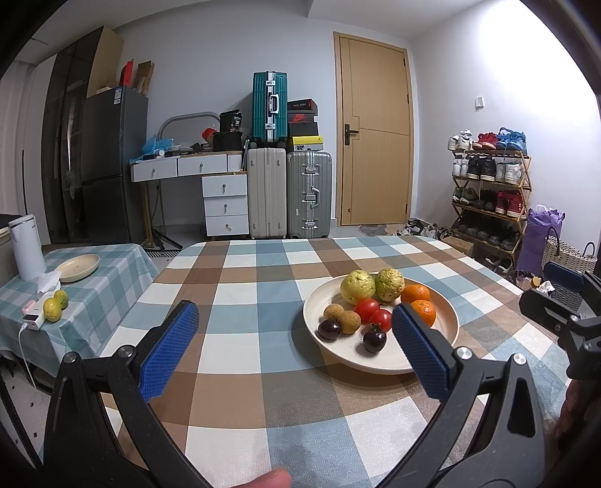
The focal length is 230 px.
Of the surface at <391, 57> and the surface at <317, 312>, which lies nearer to the camera?
The surface at <317, 312>
So how far away from us is the surface at <443, 236> in this picture? Report lengths in metres.
About 2.01 m
I want to know how far the surface at <223, 104> is from the camera. Report lengths in metres.
About 2.22 m
Estimate the camera's range to the surface at <174, 214>. Report lengths in metres.
About 2.45 m
Could you estimate how far the surface at <440, 247> is from the camera? Report lengths in metres.
About 0.61 m
From this vantage point, how far off is the surface at <334, 305>? Report lengths in metres.
About 0.31 m
How far apart are the surface at <223, 104> and the surface at <174, 214> in real space, point to point? Report lengths in metres.
About 1.39 m
Give me the direct distance from the surface at <440, 247> to the surface at <391, 57>. Report lengths in metres.
About 3.18 m
